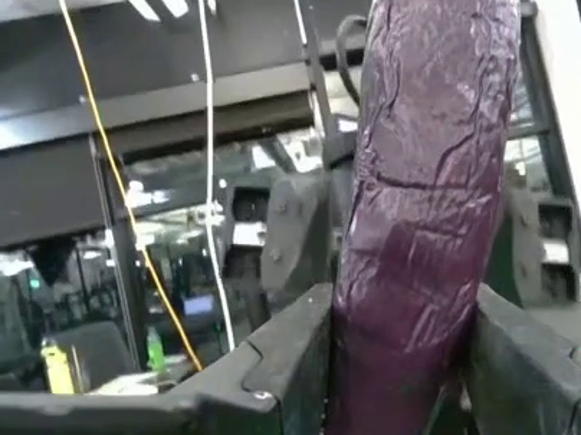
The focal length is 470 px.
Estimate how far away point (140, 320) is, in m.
3.01
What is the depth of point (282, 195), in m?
0.22
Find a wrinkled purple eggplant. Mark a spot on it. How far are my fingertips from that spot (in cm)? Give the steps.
Where the fingertips would meet: at (401, 301), depth ≈ 11.0 cm
Wrinkled purple eggplant: at (426, 172), depth ≈ 8.9 cm
Forward = object depth - fingertip depth = 8.9 - 11.0 = -2.1 cm
Right of the fingertips ≈ 0.3 cm
Down from the fingertips ≈ -2.8 cm
Straight-line distance = sqrt(forward^2 + right^2 + down^2) = sqrt((-2.1)^2 + 0.3^2 + (-2.8)^2) = 3.5 cm
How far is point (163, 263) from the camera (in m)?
3.08
